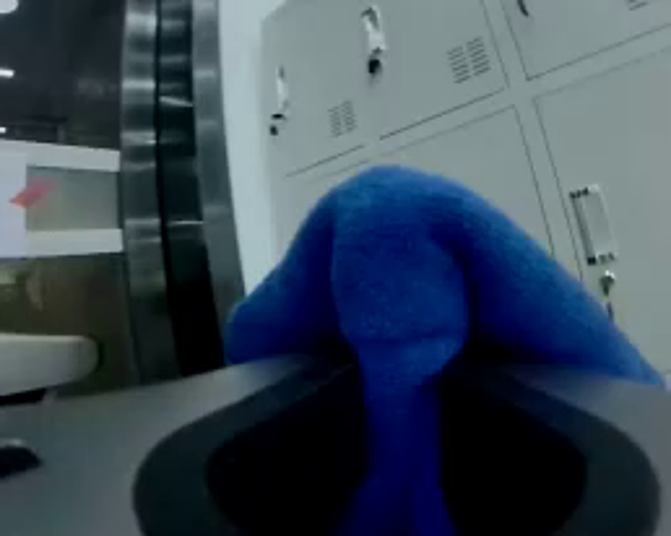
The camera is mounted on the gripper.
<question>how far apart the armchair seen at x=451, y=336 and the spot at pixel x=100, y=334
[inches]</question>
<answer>I can't spot any armchair.</answer>
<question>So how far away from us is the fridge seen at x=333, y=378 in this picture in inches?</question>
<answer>This photo doesn't show any fridge.</answer>
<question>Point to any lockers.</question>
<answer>x=557, y=115</answer>
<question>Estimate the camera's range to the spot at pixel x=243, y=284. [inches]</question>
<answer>33.2 inches</answer>
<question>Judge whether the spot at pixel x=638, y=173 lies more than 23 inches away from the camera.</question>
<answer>No</answer>
